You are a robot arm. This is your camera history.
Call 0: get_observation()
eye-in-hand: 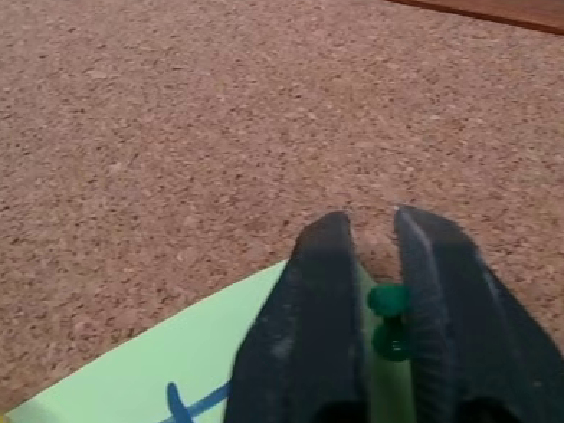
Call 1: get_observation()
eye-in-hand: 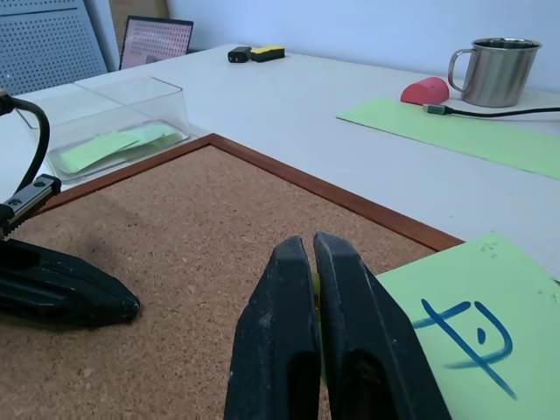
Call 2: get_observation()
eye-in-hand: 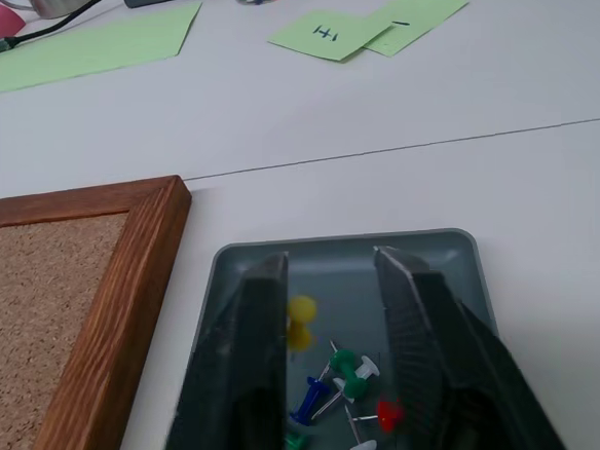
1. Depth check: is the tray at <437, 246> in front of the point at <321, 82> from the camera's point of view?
Yes
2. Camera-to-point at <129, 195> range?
About 17.8 cm from the camera.
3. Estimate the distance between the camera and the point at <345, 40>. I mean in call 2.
Looks like 26.1 cm.
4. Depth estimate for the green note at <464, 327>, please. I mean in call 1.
Close to 14.6 cm.
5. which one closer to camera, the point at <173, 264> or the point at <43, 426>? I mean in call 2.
The nearer one is the point at <43, 426>.
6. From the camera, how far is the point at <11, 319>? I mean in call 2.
It's roughly 14.9 cm from the lens.
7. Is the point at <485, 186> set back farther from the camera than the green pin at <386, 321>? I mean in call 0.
Yes
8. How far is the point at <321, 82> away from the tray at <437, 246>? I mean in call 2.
Around 13.8 cm, point to point.
